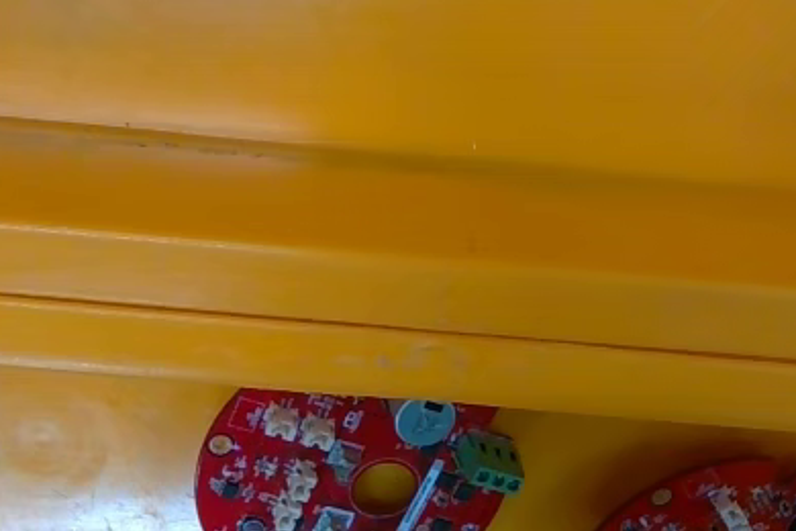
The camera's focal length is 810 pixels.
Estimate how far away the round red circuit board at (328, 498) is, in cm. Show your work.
Actual span ≈ 8.9 cm
Endpoints: (196, 488), (495, 511)
Span in the image = √((495 - 196)² + (511 - 488)²) = 300 px
Distance from the camera = focal length × actual span / span in the image = 810 × 8.9 / 300 = 24.0 cm
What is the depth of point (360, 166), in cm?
20.4
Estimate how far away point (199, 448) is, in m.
0.238
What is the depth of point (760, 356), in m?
0.159
